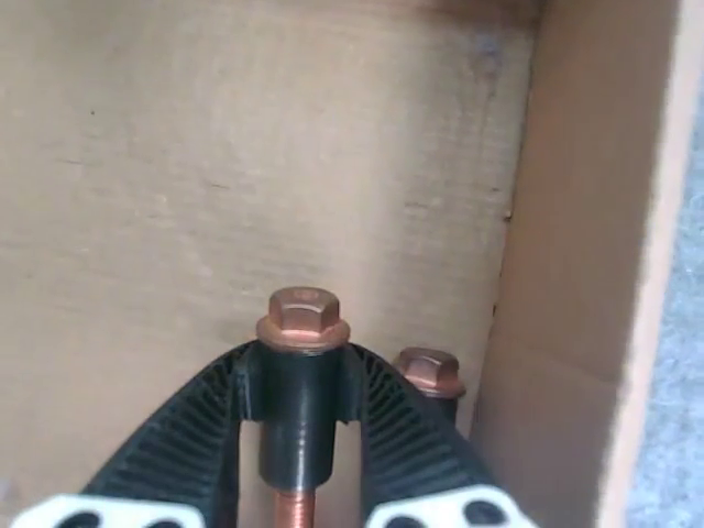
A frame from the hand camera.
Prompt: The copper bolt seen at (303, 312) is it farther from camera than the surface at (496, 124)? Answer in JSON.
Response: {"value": false}

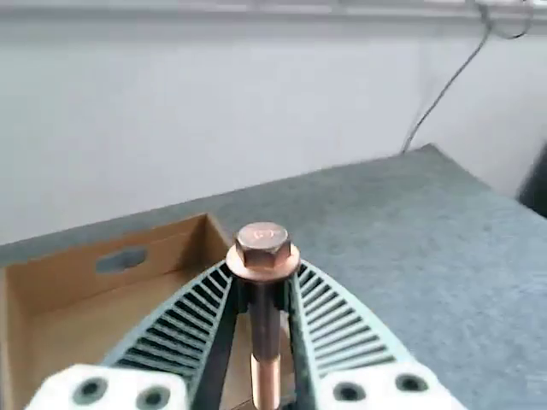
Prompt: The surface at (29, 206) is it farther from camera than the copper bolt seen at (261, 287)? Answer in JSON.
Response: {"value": true}

